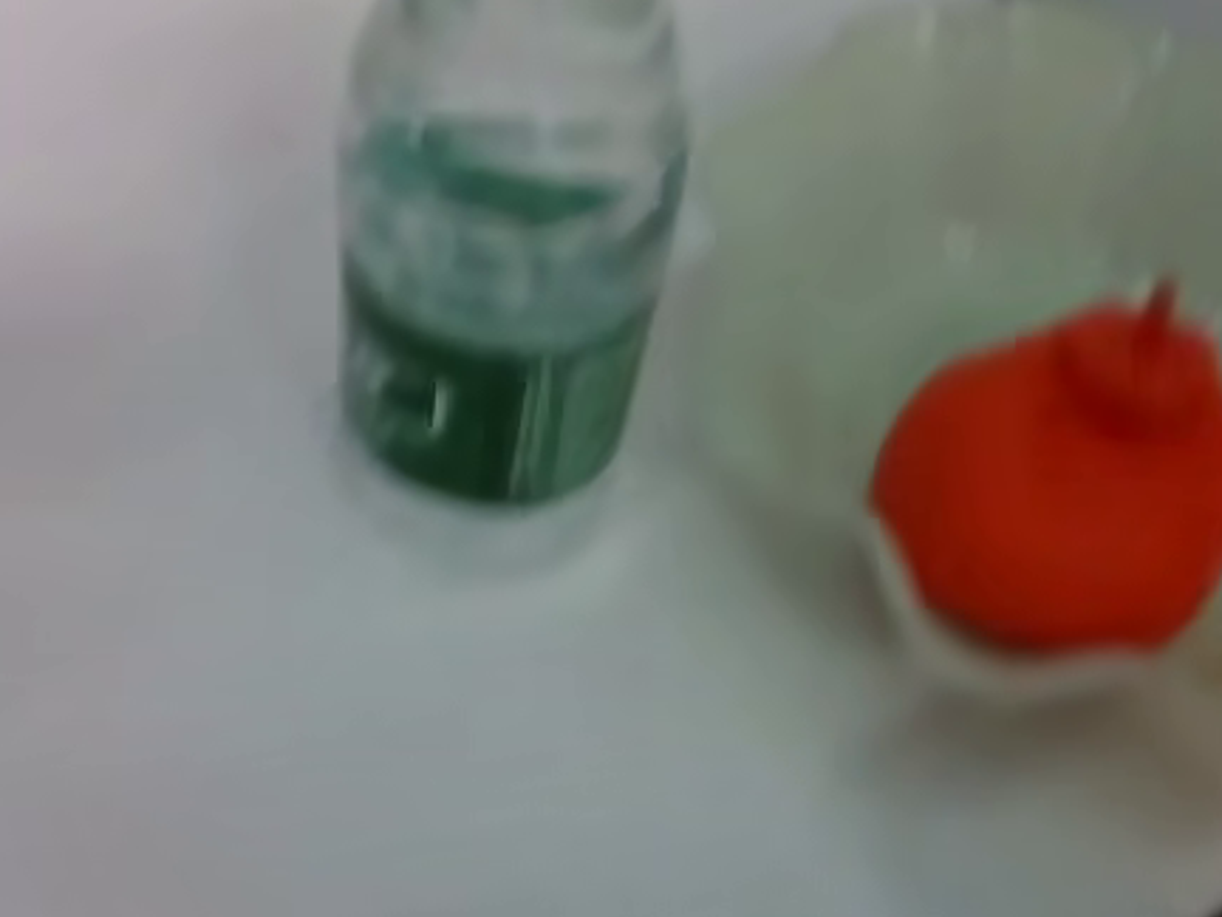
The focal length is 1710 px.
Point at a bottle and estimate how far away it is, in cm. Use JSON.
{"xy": [510, 151], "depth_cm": 27.9}
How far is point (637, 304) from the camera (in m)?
0.317
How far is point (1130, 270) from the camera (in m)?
0.471
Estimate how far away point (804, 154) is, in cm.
40.7
